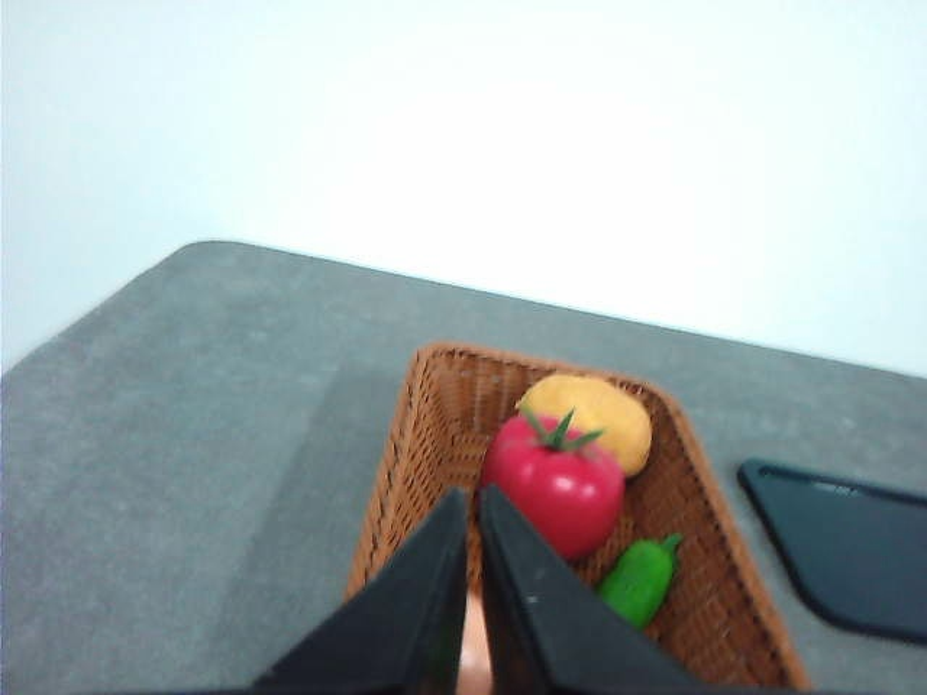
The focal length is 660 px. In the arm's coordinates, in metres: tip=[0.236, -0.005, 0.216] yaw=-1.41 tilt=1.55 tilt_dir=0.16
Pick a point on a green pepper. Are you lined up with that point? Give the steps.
Green pepper: pixel (635, 587)
Spot straight below the gripper: below the picture
Offset right in the picture ≈ 0.108 m
Offset up in the picture ≈ 0.162 m
Picture right, in the arm's axes = (cos(yaw), sin(yaw)) = (cos(-1.41), sin(-1.41)) = (0.160, -0.987)
Picture up, in the arm's axes = (-sin(yaw), cos(yaw)) = (0.987, 0.160)
Move = offset right × picture right + offset up × picture up = 0.108 × (0.160, -0.987) + 0.162 × (0.987, 0.160) = (0.177, -0.081) m
Goal = tip + move = (0.236, -0.005) + (0.177, -0.081) = (0.413, -0.086) m
Length of the move = √(0.177² + (-0.081)²) = 0.195 m
Lined up (within 0.02 m)? 0.195 ≥ 0.02, so no
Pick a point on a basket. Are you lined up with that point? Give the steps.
Basket: pixel (719, 623)
Spot straight below the gripper: below the picture
Offset right in the picture ≈ 0.146 m
Offset up in the picture ≈ 0.143 m
Picture right, in the arm's axes = (cos(yaw), sin(yaw)) = (cos(-1.41), sin(-1.41)) = (0.160, -0.987)
Picture up, in the arm's axes = (-sin(yaw), cos(yaw)) = (0.987, 0.160)
Move = offset right × picture right + offset up × picture up = 0.146 × (0.160, -0.987) + 0.143 × (0.987, 0.160) = (0.165, -0.121) m
Goal = tip + move = (0.236, -0.005) + (0.165, -0.121) = (0.401, -0.126) m
Length of the move = √(0.165² + (-0.121)²) = 0.205 m
Lined up (within 0.02 m)? 0.205 ≥ 0.02, so no
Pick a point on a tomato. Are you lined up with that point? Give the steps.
Tomato: pixel (548, 466)
Spot straight below the gripper: below the picture
Offset right in the picture ≈ 0.058 m
Offset up in the picture ≈ 0.195 m
Picture right, in the arm's axes = (cos(yaw), sin(yaw)) = (cos(-1.41), sin(-1.41)) = (0.160, -0.987)
Picture up, in the arm's axes = (-sin(yaw), cos(yaw)) = (0.987, 0.160)
Move = offset right × picture right + offset up × picture up = 0.058 × (0.160, -0.987) + 0.195 × (0.987, 0.160) = (0.202, -0.026) m
Goal = tip + move = (0.236, -0.005) + (0.202, -0.026) = (0.438, -0.031) m
Length of the move = √(0.202² + (-0.026)²) = 0.204 m
Lined up (within 0.02 m)? 0.204 ≥ 0.02, so no
